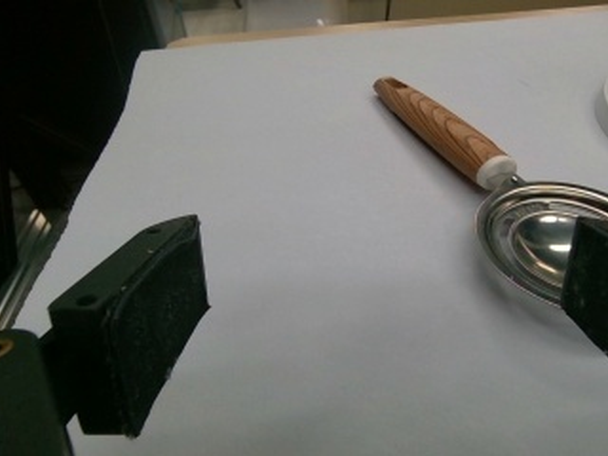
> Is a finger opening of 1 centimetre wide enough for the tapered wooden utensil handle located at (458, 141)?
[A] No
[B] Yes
[A]
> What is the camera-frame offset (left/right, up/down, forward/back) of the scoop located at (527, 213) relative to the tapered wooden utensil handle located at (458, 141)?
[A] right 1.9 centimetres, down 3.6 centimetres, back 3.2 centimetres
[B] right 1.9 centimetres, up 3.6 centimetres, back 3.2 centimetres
[A]
